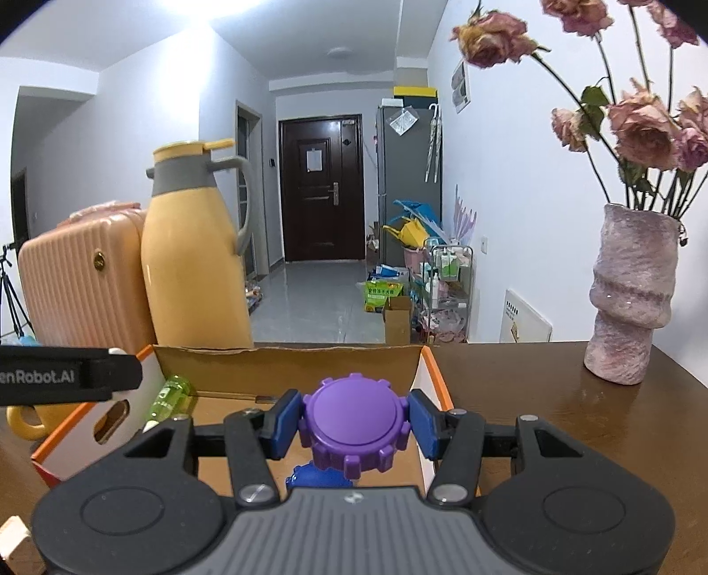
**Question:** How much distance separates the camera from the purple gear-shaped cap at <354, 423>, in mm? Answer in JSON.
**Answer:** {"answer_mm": 125}

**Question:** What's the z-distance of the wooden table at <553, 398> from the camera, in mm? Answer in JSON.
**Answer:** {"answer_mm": 345}

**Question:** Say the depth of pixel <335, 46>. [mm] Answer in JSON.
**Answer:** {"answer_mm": 2684}

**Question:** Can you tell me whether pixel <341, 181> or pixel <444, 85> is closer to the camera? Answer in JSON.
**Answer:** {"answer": "pixel <444, 85>"}

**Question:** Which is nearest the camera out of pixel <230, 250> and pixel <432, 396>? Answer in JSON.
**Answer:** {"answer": "pixel <432, 396>"}

